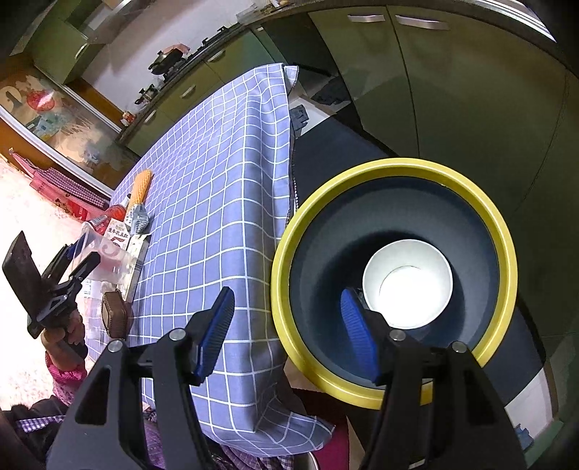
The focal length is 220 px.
Prompt: Is the distance from the camera to the bin near (x=394, y=286) smaller than the distance from the camera to the point at (x=282, y=366)? Write 1 for yes and 0 for no.
Response: 0

Prompt: Is the distance from the camera to the point at (x=337, y=82) smaller than the distance from the camera to the point at (x=151, y=293)? Write 1 for yes and 0 for no.
Response: 0

Prompt: Is the distance from the camera to the point at (x=227, y=212) smaller than the distance from the camera to the point at (x=258, y=120)? Write 1 for yes and 0 for no.
Response: 1

